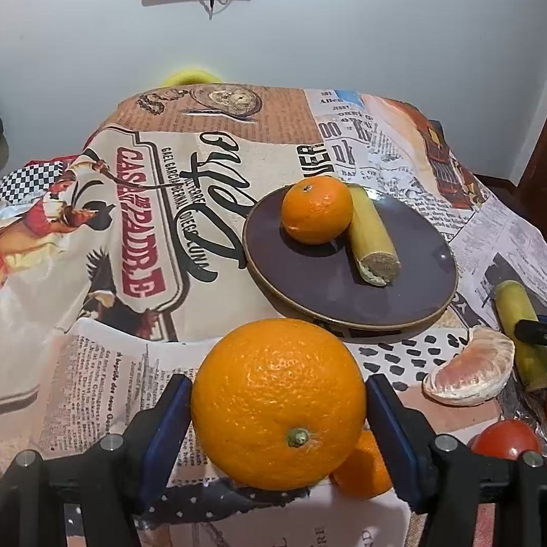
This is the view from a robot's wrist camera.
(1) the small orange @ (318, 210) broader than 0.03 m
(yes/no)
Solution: yes
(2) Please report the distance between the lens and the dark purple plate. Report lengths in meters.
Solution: That's 0.255 m.
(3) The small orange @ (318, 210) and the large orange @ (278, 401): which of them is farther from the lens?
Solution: the small orange
